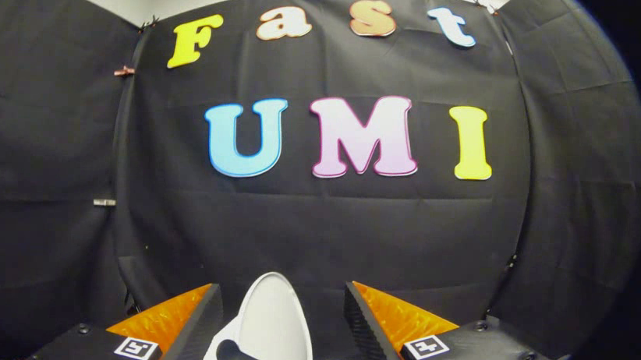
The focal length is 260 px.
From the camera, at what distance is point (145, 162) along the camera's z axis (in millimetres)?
899

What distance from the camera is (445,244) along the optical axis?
76.6 centimetres

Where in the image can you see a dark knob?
(235,356)

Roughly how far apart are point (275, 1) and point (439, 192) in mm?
1220

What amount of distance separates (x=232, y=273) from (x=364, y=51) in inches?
41.83

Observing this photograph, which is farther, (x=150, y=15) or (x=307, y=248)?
(x=150, y=15)

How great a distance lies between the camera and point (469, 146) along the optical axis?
2.583ft

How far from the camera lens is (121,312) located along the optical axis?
0.80 metres

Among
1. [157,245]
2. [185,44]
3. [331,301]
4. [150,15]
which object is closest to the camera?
[331,301]

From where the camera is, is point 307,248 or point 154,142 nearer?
point 307,248

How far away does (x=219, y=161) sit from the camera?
2.776 ft

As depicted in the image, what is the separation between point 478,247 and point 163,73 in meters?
1.57

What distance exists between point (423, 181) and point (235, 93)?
0.76 metres

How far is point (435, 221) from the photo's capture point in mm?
773

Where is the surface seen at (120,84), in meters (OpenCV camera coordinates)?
(-1.037, -0.604, 0.959)

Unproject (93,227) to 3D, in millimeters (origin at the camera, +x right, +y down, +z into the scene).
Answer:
(-983, 237, 777)

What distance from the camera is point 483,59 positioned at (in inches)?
32.47

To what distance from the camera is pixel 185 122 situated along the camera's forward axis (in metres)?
0.89
